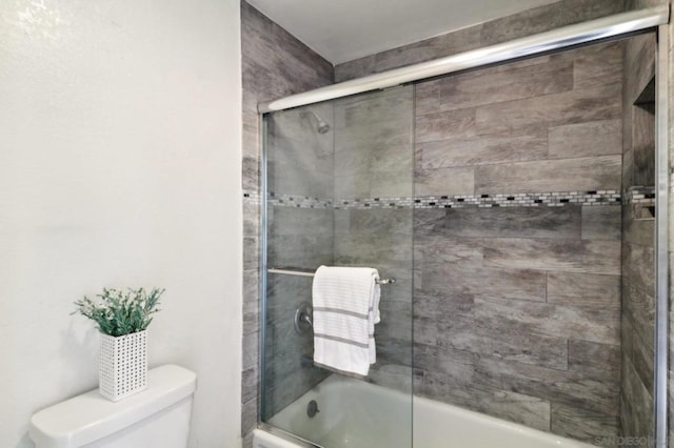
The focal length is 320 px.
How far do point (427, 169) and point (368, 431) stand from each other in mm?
1441

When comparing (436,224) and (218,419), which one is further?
(436,224)

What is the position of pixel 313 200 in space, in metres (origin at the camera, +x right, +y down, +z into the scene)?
(-0.12, -0.12, 1.66)

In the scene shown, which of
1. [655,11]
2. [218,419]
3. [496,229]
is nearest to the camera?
[655,11]

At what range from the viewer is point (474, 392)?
1830 mm

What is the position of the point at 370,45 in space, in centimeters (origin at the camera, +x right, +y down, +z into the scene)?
(21, -112, 204)

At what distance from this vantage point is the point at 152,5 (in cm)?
121

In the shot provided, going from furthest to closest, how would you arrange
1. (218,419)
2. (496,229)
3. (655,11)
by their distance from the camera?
(496,229)
(218,419)
(655,11)

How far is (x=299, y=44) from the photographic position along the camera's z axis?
1.93m

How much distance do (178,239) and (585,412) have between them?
80.6 inches

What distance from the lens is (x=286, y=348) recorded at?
1.69 meters

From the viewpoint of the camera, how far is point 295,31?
6.01 feet

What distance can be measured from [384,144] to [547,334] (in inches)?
50.6

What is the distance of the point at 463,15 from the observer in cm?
172

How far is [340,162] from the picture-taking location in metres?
1.57

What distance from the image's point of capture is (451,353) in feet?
6.23

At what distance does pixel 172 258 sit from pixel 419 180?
142 centimetres

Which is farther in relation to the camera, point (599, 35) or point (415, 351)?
point (415, 351)

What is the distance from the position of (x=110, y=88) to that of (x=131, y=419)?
1036mm

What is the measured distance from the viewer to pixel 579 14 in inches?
62.7

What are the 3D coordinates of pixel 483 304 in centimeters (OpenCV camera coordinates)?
(82, 45, 181)

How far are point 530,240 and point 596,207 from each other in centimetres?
32

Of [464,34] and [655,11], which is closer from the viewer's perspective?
[655,11]
